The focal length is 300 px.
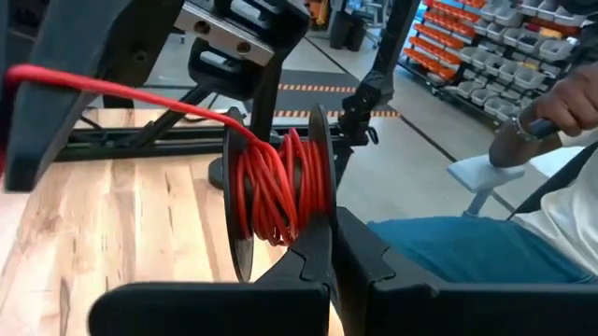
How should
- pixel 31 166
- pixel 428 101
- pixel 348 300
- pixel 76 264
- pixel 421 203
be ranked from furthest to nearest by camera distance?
pixel 428 101
pixel 421 203
pixel 76 264
pixel 348 300
pixel 31 166

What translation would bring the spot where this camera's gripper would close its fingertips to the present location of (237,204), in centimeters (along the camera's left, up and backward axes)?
(3.4, 0.6, -0.4)

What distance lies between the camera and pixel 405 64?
3714mm

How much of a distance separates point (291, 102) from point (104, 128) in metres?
2.075

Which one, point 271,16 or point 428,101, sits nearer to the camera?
point 271,16

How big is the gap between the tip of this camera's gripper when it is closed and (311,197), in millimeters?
11

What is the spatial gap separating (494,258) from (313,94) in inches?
91.89

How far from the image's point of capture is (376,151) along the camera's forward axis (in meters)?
2.216

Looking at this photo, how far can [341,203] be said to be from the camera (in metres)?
1.682

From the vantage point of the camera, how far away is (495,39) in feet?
9.290

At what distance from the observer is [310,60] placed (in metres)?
3.593

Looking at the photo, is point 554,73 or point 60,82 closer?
point 60,82

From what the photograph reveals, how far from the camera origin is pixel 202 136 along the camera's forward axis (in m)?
0.625

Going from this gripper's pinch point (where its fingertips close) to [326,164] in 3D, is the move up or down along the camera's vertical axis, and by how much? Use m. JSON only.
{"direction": "up", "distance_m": 0.021}

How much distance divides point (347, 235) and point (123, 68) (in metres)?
0.097

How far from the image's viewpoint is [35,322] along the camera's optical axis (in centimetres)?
31.7

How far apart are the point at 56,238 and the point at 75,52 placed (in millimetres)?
444

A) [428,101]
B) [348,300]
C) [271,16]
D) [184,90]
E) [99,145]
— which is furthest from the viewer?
[428,101]

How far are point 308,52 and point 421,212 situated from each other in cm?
275.7

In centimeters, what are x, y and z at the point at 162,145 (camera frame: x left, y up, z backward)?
(26.1, 4.8, -56.6)

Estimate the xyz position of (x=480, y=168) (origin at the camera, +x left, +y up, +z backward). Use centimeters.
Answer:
(-47.6, 0.7, -79.9)

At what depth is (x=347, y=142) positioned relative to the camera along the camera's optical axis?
72.4cm

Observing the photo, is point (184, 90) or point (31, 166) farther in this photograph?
point (184, 90)

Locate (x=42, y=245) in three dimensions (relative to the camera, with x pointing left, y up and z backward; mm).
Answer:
(332, -96, -384)

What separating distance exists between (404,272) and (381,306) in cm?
1.0

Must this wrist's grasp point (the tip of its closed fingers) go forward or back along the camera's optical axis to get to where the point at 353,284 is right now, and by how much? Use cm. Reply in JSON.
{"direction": "back", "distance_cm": 3.8}

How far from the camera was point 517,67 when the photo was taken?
272.1 cm
